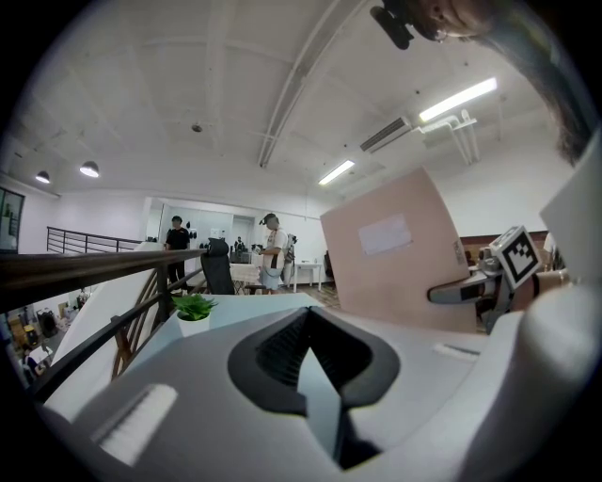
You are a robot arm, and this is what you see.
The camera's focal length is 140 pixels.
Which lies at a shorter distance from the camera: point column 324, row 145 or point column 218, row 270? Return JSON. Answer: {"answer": "point column 218, row 270"}
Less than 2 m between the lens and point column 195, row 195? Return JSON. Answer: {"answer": false}
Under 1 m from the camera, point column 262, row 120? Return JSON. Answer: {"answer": false}
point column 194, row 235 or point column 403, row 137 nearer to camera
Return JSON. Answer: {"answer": "point column 403, row 137"}
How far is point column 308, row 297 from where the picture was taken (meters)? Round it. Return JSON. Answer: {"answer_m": 1.0}
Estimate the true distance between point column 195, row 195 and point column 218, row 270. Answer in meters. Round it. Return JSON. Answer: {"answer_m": 2.9}
